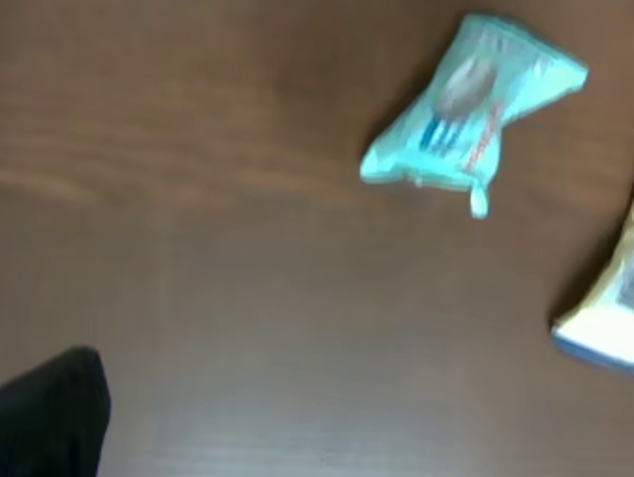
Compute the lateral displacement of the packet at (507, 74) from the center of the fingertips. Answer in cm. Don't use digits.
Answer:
six centimetres right
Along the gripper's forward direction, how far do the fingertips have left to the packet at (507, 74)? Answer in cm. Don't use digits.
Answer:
twenty-five centimetres
